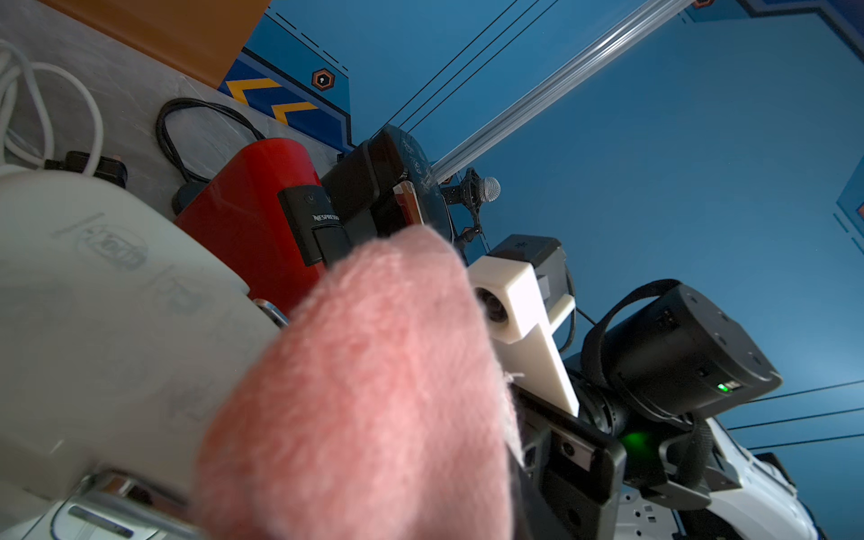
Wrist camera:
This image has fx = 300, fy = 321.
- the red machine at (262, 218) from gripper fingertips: 26.9 cm.
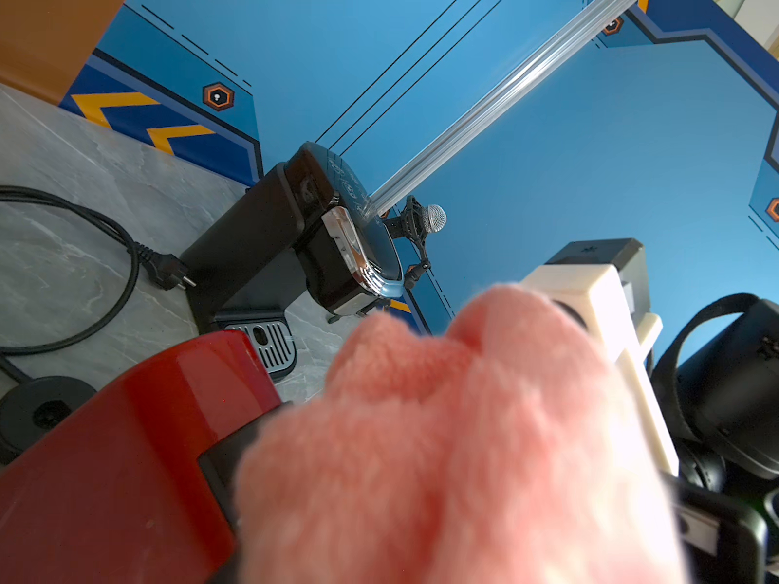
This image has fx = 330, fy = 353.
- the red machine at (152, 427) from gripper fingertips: 17.0 cm.
